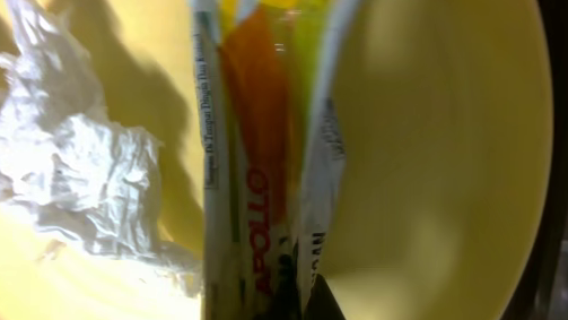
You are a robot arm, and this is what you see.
the spot at (x=264, y=43) camera distance (cm) ... 9
the spot at (x=541, y=270) camera distance (cm) ... 9
the spot at (x=389, y=37) range from camera (cm) ... 9
Euclidean the spot at (x=49, y=126)–the spot at (x=69, y=167) (cm) ... 1
the spot at (x=69, y=167) range from camera (cm) ... 9
